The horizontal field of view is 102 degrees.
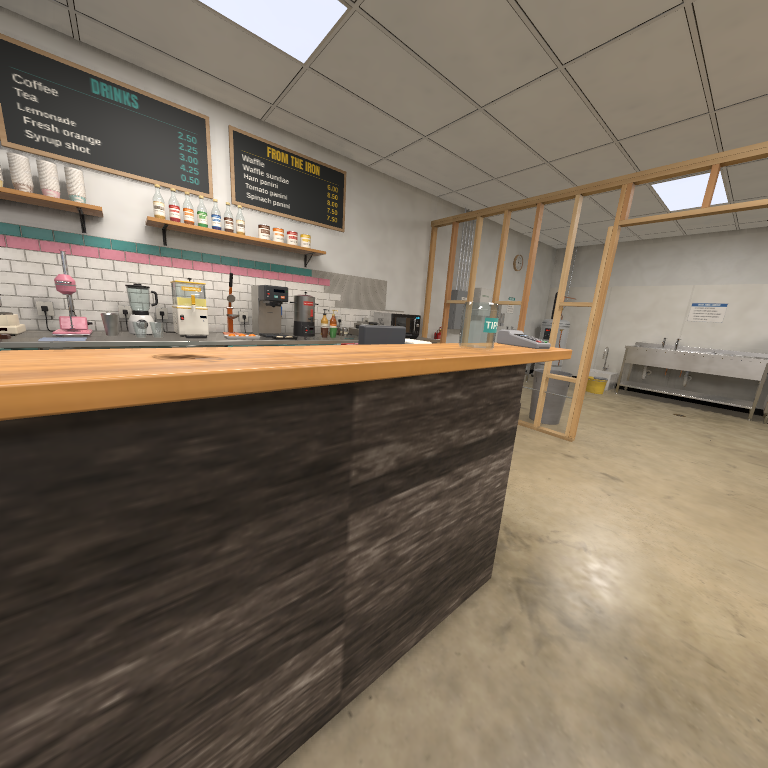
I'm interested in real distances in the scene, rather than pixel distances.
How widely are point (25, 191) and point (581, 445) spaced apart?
15.889 feet

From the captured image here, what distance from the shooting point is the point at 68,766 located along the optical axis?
50.8 cm

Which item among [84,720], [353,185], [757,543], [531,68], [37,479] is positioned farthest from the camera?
[353,185]

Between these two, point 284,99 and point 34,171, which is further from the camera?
point 284,99

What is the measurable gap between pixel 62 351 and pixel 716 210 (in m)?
3.712

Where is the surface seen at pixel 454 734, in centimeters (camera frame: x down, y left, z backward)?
(102.8, -20.7, -90.8)

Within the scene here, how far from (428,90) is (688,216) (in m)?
2.260

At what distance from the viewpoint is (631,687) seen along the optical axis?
105.7 cm

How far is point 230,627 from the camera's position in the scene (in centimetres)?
64.2

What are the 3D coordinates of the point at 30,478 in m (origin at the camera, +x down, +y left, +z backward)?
(0.124, 0.465, -0.407)

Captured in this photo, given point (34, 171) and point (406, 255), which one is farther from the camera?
point (406, 255)

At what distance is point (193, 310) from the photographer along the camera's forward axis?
2.383 metres

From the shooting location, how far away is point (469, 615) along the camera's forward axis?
1274mm

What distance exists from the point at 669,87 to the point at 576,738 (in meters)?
3.617

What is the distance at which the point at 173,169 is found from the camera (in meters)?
2.500

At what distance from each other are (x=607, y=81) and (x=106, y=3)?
10.398 ft

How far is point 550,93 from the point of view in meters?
2.270

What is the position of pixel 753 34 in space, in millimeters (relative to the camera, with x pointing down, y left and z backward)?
(-1949, -2061, -1725)

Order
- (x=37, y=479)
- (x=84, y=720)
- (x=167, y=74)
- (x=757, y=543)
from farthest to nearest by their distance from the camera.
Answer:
(x=167, y=74) > (x=757, y=543) > (x=84, y=720) > (x=37, y=479)

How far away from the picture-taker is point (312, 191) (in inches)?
127.31

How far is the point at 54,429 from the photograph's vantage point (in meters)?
0.412

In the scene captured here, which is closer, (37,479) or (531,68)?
(37,479)

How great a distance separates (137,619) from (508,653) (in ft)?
4.011
